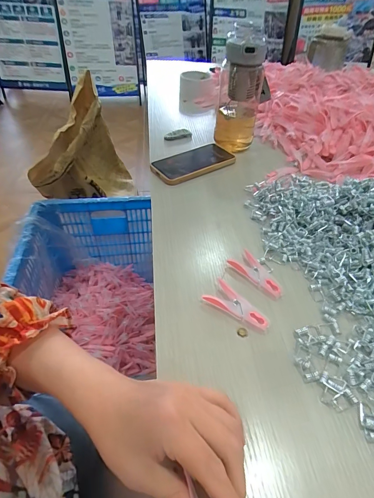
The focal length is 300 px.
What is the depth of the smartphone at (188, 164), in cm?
57.7
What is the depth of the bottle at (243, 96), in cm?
58.1
